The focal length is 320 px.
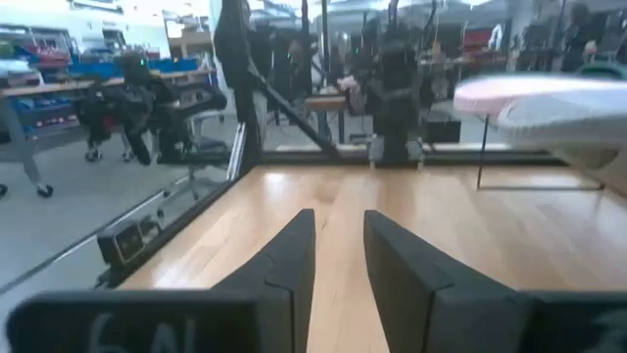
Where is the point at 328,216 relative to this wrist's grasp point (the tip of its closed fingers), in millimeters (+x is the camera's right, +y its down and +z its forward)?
(18, 49, 426)

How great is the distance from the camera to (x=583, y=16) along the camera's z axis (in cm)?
378.7

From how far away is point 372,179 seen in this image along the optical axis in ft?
2.23

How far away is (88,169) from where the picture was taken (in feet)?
13.14

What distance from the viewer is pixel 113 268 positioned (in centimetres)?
41.0

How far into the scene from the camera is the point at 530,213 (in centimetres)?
50.0

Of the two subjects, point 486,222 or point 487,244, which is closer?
point 487,244

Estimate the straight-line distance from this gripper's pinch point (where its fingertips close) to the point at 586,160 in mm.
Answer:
206

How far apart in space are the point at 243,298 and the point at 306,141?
0.86 meters

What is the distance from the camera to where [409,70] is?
560 mm

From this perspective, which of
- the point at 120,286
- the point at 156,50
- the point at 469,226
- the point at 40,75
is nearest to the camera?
the point at 120,286

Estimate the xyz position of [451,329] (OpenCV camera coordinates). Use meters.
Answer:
(0.024, 0.027, 0.055)

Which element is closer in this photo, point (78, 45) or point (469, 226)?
point (469, 226)

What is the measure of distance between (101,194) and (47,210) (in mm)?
436

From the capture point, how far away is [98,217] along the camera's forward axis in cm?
267.5

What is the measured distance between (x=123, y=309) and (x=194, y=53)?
5264mm

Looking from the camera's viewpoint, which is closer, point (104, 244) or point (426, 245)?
point (426, 245)

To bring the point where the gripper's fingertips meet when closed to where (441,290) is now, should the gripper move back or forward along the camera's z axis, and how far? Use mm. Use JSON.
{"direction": "back", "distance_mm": 51}

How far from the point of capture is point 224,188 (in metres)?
0.68

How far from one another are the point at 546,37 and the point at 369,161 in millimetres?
4694

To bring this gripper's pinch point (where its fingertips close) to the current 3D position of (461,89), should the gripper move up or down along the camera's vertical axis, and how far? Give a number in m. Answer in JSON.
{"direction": "up", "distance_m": 0.118}

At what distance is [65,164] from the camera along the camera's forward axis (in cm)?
416.1

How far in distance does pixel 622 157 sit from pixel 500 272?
22.2 centimetres

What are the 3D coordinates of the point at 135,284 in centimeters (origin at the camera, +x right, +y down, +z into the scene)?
(-22.1, 13.6, 39.6)

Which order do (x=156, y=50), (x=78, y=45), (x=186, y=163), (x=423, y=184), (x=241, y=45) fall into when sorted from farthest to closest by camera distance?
(x=156, y=50) > (x=78, y=45) > (x=186, y=163) > (x=241, y=45) > (x=423, y=184)

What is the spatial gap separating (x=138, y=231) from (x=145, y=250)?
0.03m

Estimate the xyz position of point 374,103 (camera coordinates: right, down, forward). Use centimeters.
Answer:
(11.5, -13.3, 58.3)
